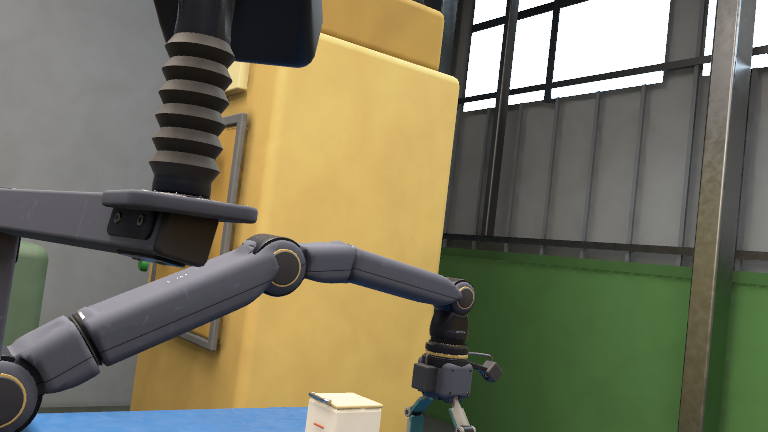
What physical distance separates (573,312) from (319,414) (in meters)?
3.98

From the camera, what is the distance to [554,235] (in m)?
5.55

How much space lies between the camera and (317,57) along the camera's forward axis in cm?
317.1

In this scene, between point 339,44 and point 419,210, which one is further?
point 419,210

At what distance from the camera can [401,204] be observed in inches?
136.23

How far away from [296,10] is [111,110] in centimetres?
528.8

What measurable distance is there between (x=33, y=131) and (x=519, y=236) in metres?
3.74

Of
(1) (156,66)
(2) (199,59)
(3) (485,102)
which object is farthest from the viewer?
(3) (485,102)

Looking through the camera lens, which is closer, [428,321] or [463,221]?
[428,321]

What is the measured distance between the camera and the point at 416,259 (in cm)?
352.1

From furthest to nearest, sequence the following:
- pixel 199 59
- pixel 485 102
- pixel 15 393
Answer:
pixel 485 102
pixel 15 393
pixel 199 59

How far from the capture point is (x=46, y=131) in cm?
500.5

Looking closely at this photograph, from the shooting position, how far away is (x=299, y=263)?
859mm

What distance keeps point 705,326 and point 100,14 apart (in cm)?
460.3

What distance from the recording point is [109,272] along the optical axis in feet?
17.30

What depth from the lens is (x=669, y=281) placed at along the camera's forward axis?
15.131 ft

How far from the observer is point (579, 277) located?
17.032ft

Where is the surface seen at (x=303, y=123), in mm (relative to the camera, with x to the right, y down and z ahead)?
(-355, -407, 3135)

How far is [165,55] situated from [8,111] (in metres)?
1.20

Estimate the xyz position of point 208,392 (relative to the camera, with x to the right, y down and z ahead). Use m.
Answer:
(-0.795, 0.799, 3.223)

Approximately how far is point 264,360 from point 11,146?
2.95 meters

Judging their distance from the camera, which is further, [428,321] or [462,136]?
[462,136]

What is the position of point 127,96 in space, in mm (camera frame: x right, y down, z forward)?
(-1919, -894, 5326)
